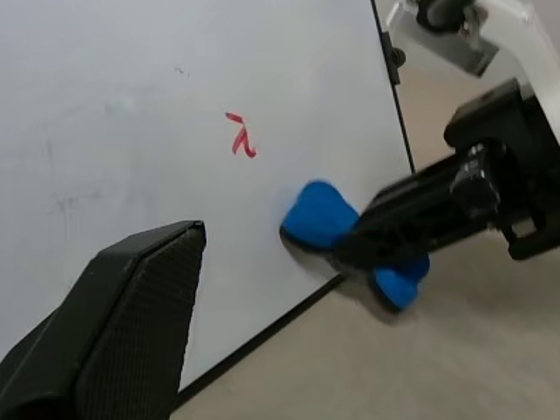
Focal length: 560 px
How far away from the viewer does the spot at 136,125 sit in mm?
203 millimeters

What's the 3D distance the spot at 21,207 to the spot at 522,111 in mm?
166 millimeters

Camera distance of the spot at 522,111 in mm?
189 millimeters

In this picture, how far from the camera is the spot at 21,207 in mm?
172 millimeters

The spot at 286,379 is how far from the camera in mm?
224 millimeters

